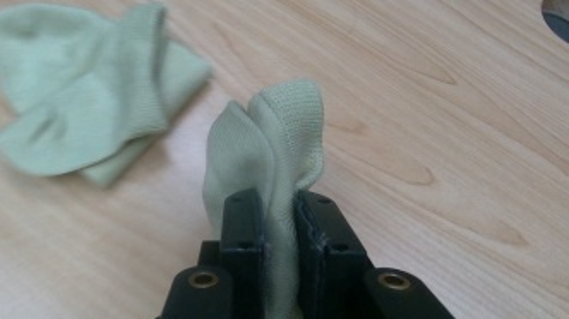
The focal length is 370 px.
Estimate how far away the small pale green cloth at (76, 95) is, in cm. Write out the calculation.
Actual size ≈ 8.7 cm
Endpoints: (5, 95), (192, 95)
Size in the image = 192 - 5 = 187 px
Distance = focal length * actual size / size in the image = 370 * 8.7 / 187 = 17.2 cm
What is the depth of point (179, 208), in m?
0.165
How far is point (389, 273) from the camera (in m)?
0.075
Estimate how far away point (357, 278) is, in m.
0.077
